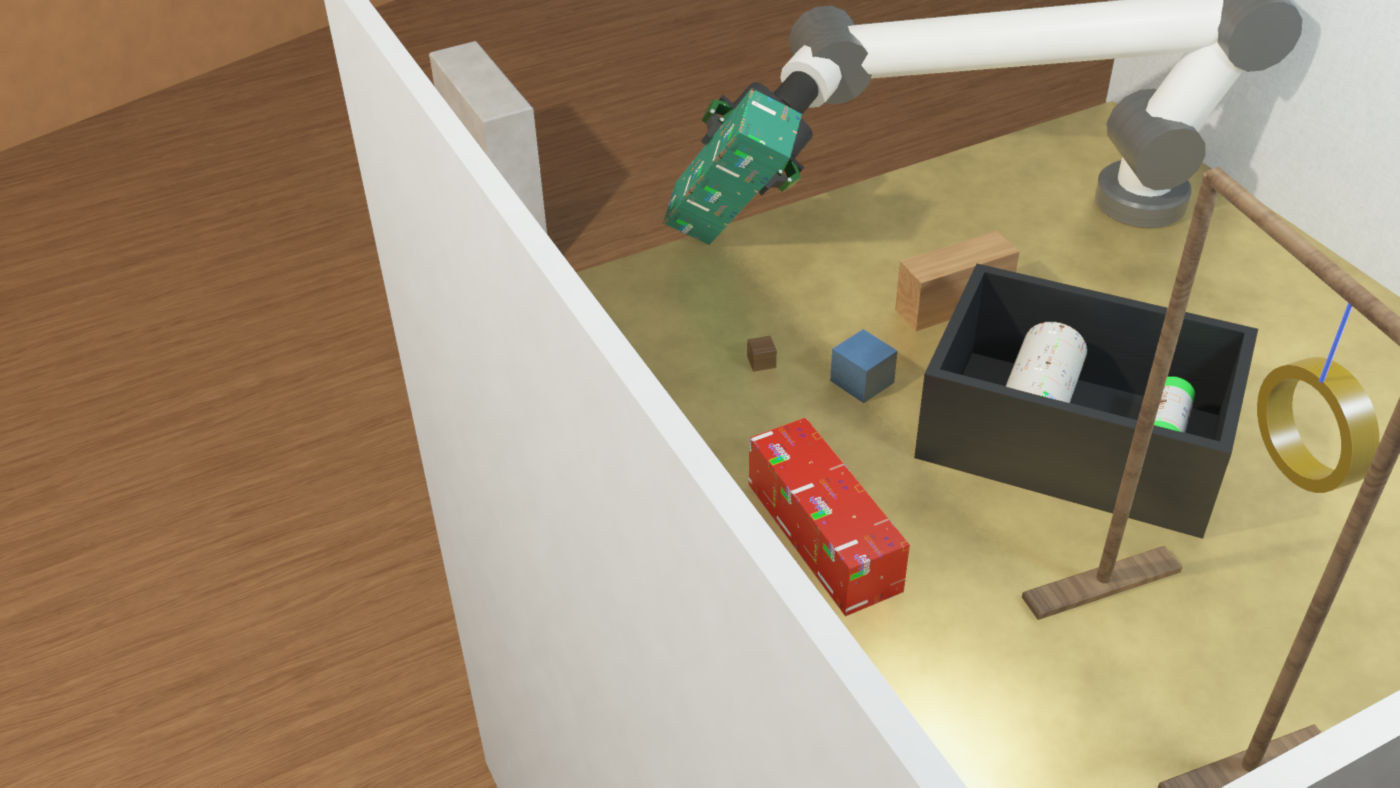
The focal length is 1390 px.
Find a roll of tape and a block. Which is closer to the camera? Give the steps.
Roll of tape: at (1347, 415), depth ≈ 96.9 cm
Block: at (863, 365), depth ≈ 152.7 cm
Comparison: 96.9 < 152.7
Closer: roll of tape
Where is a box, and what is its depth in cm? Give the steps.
Position in the image: (732, 167)
Edge pixels: (705, 147), (759, 190)
Apparent size = √((759 − 705)² + (190 − 147)²) = 69 px
Physical size ≈ 8.3 cm
Depth = focal length × physical size ÷ apparent size = 1390 × 8.3 ÷ 69 = 167.2 cm
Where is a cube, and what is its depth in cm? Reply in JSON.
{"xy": [761, 353], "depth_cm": 157.8}
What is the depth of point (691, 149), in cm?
366.6
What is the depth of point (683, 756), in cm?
108.0
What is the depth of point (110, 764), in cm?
230.5
